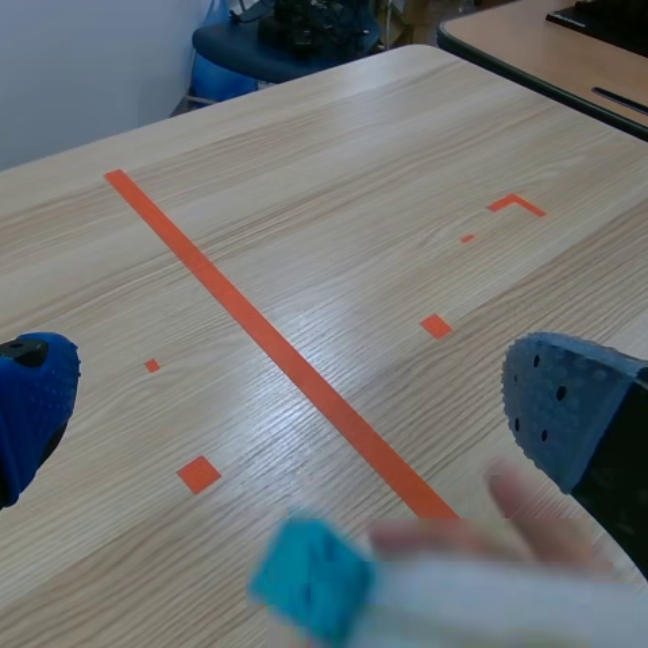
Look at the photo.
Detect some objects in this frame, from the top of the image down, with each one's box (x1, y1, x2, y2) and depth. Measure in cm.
blue chair: [193, 0, 381, 84], 148.9 cm
blue plastic bag: [192, 0, 258, 101], 187.7 cm

